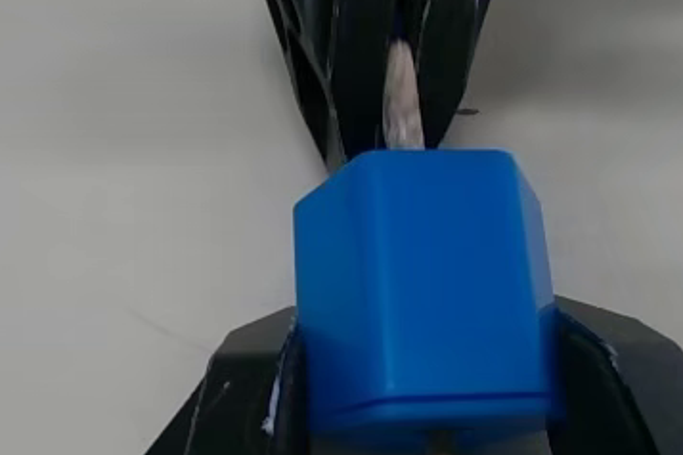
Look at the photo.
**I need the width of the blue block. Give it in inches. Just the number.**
1.2

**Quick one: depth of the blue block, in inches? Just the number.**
3.1

